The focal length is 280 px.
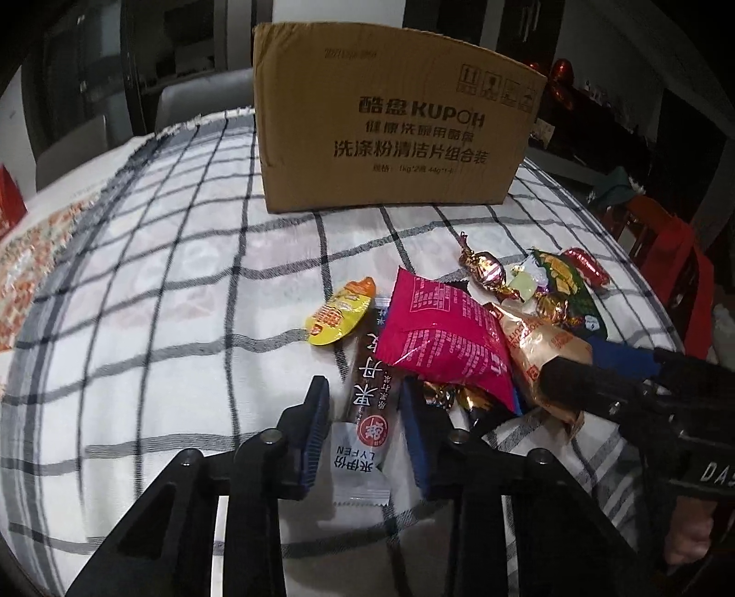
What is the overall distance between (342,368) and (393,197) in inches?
6.03

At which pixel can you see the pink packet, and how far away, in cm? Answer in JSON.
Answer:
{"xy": [440, 330], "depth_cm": 11.1}

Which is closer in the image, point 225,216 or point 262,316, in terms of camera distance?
point 262,316

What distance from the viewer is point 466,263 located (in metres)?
0.187

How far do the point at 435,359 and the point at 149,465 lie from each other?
0.481ft

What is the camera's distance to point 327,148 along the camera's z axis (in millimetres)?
170

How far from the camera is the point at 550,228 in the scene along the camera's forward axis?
0.823 feet

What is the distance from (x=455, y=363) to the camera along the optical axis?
0.108m

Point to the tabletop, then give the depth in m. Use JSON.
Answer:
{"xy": [174, 294], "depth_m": 0.156}

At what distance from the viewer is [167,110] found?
1.412 feet

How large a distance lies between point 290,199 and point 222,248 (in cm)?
6.3

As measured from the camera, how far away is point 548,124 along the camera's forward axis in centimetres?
168.1

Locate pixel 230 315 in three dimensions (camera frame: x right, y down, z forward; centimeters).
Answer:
(-7.7, 0.2, 15.0)

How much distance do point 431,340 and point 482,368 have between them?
0.025m

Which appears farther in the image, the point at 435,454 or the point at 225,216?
the point at 225,216

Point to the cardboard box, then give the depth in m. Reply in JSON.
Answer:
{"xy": [394, 124], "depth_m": 0.165}

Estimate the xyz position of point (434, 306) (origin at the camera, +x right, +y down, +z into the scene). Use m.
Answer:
(0.030, -0.002, 0.119)

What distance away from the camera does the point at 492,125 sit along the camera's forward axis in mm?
174

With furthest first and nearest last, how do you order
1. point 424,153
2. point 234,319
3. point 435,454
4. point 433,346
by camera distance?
point 424,153, point 234,319, point 433,346, point 435,454

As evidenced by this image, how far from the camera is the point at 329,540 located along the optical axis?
0.291 feet

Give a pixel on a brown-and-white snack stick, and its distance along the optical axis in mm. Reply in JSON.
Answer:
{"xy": [368, 403], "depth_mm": 113}
